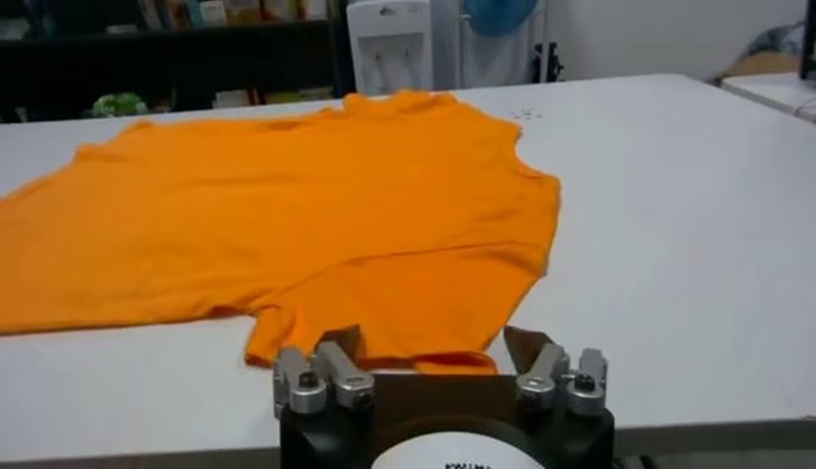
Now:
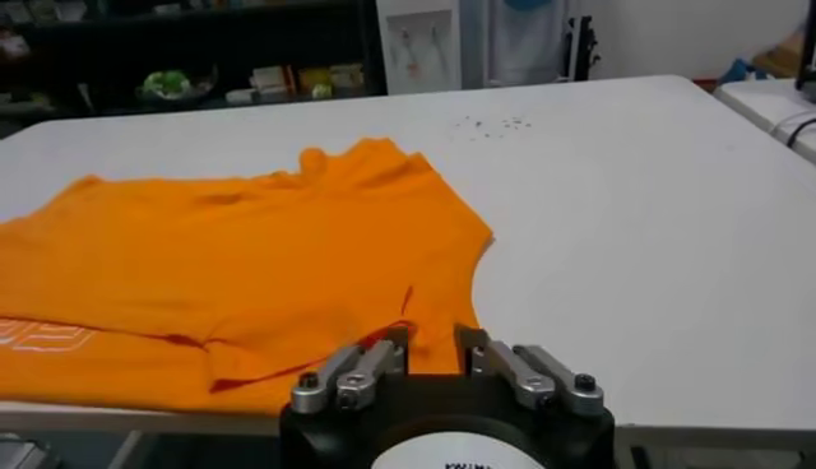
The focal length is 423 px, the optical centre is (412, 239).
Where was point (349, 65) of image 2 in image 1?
[320, 88]
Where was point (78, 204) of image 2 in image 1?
[11, 204]
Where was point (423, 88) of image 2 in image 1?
hidden
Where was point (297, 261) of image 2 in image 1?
[306, 252]
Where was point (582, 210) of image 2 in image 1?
[630, 188]
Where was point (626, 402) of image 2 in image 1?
[787, 391]
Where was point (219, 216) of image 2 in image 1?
[199, 209]
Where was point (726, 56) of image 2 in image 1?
hidden
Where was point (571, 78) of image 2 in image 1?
hidden
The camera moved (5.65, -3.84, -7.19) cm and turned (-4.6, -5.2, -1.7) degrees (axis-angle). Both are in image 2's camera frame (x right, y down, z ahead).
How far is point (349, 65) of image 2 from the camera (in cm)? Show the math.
Same point in image 1: (320, 88)
Lens distortion: small
With the camera's turn undone = (320, 88) rotated by (4.6, 5.2, 1.7) degrees = (362, 49)
Parallax in y = 49 − 65 = -16 px
Pixels from centre = 49 − 239 = -190 px
Depth = (focal length × move down − pixels from centre × move ahead) ÷ parallax = (423 × (-3.84) − (-190) × (-7.19)) ÷ (-16) = (-1624.32 − 1366.1) ÷ (-16) = -2990.42 ÷ (-16) = 186.9 cm
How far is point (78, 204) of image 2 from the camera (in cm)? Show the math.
Same point in image 1: (11, 204)
Lens distortion: small
With the camera's turn undone = (11, 204) rotated by (4.6, 5.2, 1.7) degrees = (76, 163)
Parallax in y = 163 − 204 = -41 px
Pixels from centre = 163 − 239 = -76 px
Depth = (focal length × move down − pixels from centre × move ahead) ÷ parallax = (423 × (-3.84) − (-76) × (-7.19)) ÷ (-41) = (-1624.32 − 546.44) ÷ (-41) = -2170.76 ÷ (-41) = 52.9 cm
